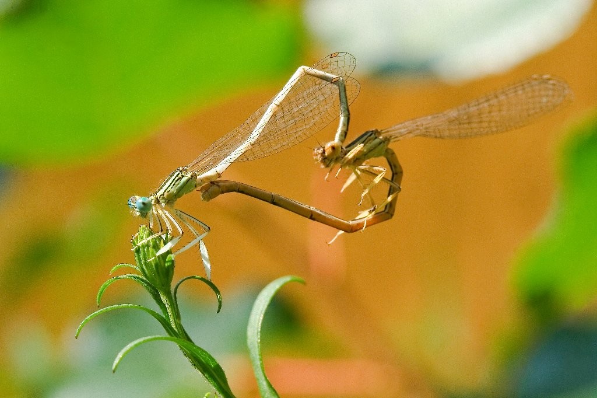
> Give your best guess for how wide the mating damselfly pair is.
1.9 centimeters
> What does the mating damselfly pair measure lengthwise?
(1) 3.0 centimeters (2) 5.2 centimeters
(2) 5.2 centimeters
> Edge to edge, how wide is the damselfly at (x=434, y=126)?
1.1 centimeters
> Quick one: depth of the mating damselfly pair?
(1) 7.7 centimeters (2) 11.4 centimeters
(2) 11.4 centimeters
